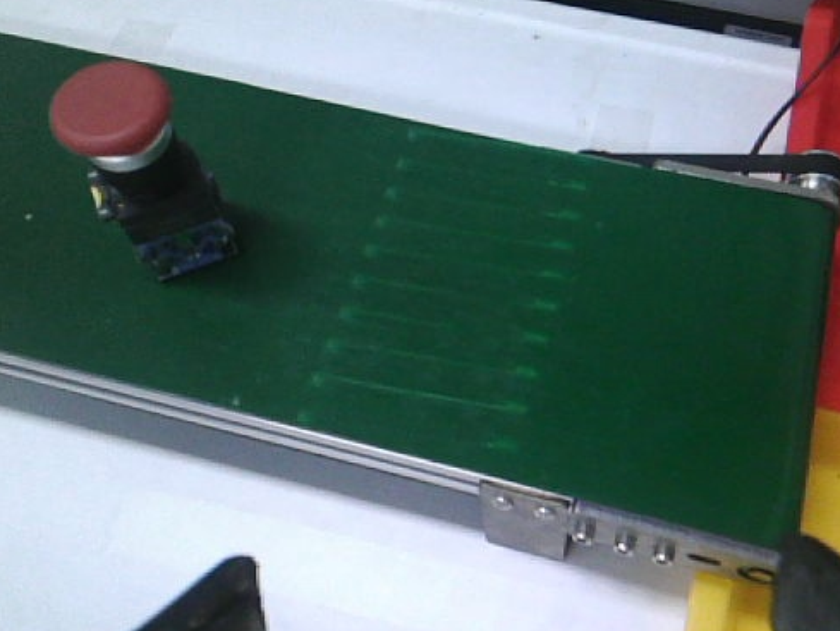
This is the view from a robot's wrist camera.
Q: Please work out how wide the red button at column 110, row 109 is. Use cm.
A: I'd estimate 4 cm.
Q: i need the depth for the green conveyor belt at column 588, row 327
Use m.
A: Maybe 0.32 m.
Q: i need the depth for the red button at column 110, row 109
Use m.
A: About 0.28 m from the camera.
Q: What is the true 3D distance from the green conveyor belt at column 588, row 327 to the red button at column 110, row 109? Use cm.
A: Somewhere around 18 cm.
